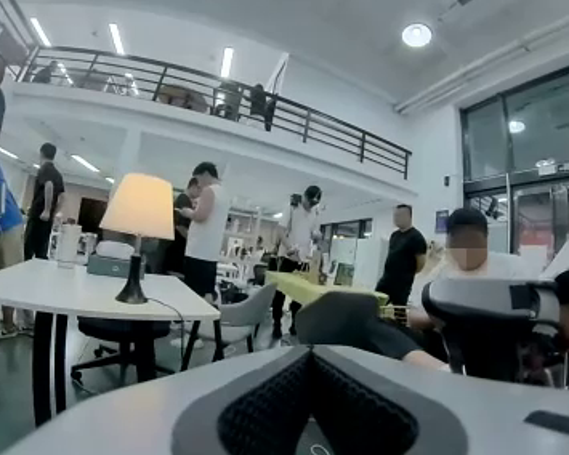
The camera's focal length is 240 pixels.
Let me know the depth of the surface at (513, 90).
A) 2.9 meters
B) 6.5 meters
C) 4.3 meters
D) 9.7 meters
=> A
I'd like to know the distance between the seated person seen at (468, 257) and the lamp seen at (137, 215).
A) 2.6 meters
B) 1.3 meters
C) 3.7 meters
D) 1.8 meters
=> B
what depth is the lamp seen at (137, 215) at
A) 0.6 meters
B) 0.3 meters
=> A
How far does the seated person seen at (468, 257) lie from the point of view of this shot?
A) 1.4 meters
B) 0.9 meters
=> B
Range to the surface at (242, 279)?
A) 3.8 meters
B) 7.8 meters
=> A
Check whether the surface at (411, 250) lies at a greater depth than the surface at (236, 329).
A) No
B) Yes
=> B
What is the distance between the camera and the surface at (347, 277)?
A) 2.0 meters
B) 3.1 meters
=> A
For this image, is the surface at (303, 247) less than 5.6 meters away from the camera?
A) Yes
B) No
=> A
